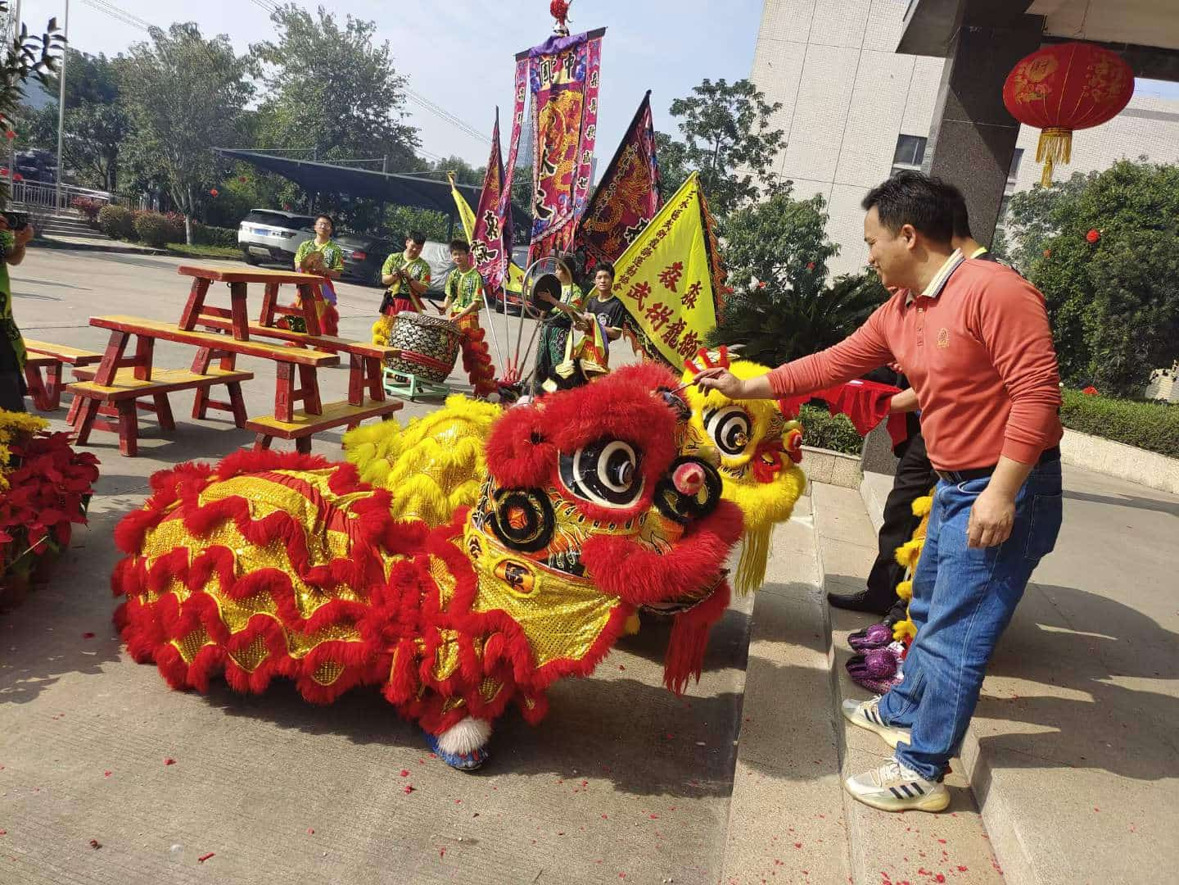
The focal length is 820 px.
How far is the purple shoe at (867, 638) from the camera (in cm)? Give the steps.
Opposite edges: (849, 646), (893, 629)
True size across the line of sight ≈ 18.3 cm
Apparent size = √((893 − 849)² + (646 − 629)²) = 47 px
Distance from the camera = focal length × true size / apparent size = 820 × 18.3 / 47 = 319.3 cm
